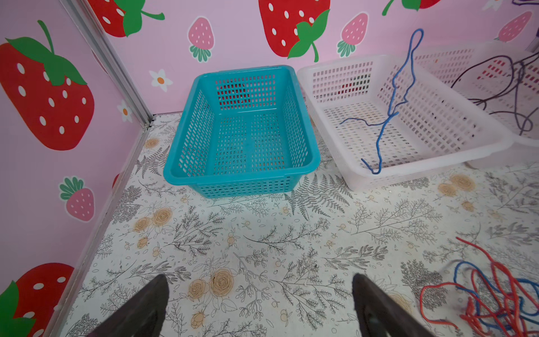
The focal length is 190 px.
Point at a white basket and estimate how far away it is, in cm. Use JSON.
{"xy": [440, 132], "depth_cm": 38.3}
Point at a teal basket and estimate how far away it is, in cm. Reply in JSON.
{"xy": [244, 149], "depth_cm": 47.5}
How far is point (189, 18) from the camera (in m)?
0.464
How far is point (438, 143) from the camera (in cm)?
38.8
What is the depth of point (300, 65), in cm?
55.8
